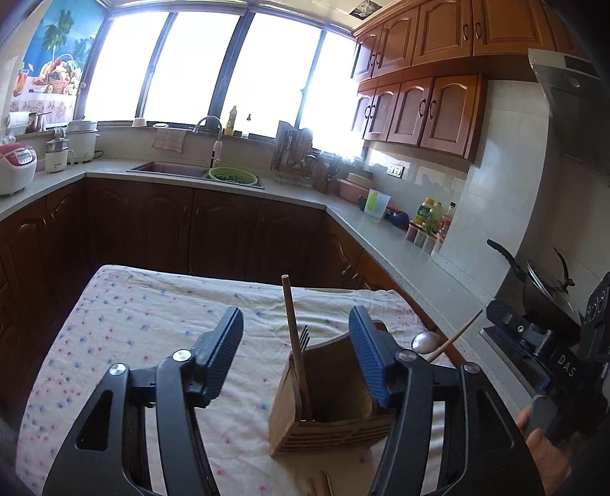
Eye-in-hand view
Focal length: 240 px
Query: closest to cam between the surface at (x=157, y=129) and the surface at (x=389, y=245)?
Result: the surface at (x=389, y=245)
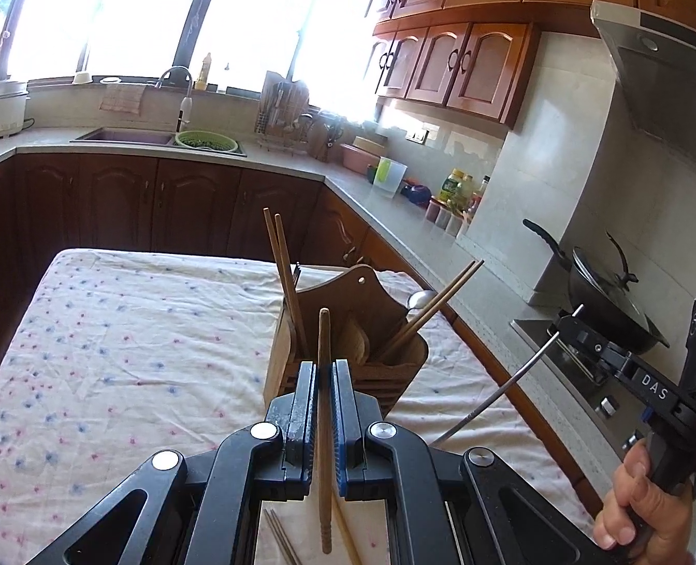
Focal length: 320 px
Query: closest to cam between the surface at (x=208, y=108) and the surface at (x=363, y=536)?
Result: the surface at (x=363, y=536)
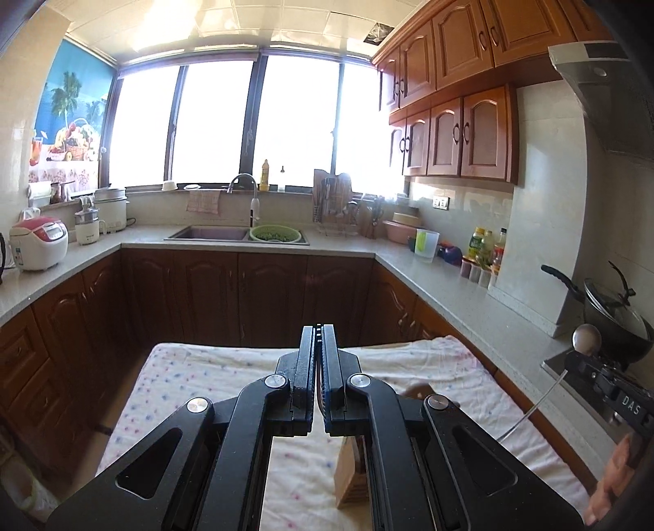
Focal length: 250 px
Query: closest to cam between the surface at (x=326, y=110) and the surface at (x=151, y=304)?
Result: the surface at (x=151, y=304)
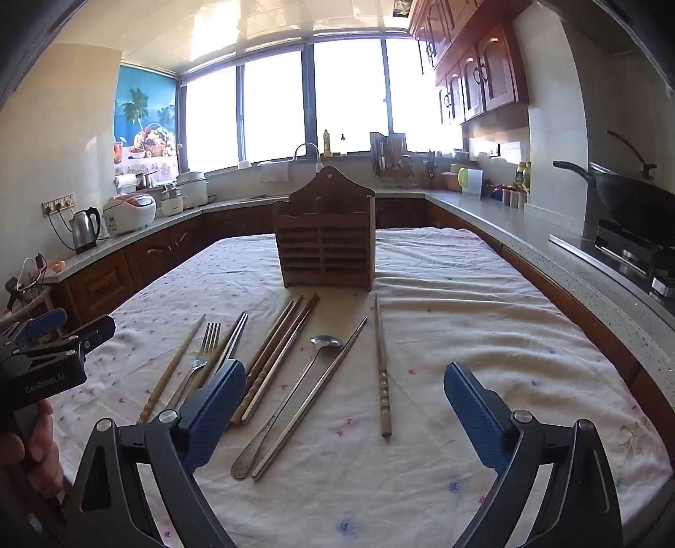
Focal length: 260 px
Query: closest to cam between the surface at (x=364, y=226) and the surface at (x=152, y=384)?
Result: the surface at (x=152, y=384)
